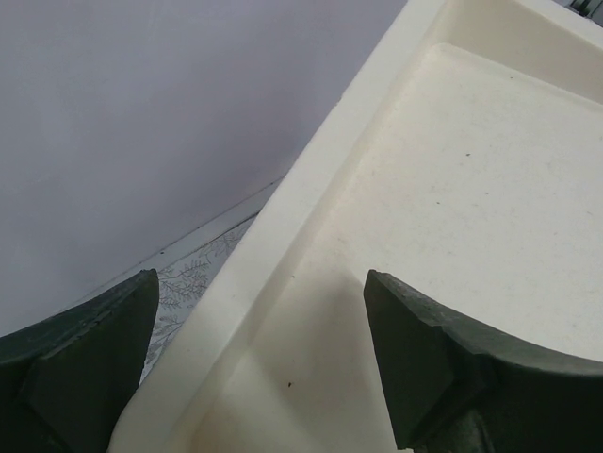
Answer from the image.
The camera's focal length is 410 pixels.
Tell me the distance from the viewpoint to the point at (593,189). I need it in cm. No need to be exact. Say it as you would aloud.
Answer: Nineteen centimetres.
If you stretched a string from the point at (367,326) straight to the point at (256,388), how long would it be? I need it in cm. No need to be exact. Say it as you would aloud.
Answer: Five centimetres.
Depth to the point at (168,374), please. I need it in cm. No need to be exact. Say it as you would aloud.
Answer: Eleven centimetres.
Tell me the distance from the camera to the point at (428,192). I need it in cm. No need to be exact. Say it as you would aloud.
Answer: Eighteen centimetres.
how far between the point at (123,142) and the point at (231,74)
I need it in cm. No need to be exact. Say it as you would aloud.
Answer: Nine centimetres.
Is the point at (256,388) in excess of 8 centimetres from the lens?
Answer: Yes.
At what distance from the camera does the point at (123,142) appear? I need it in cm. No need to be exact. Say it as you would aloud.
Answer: Twenty-seven centimetres.
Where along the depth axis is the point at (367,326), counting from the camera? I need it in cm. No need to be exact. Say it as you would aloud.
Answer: Fifteen centimetres.
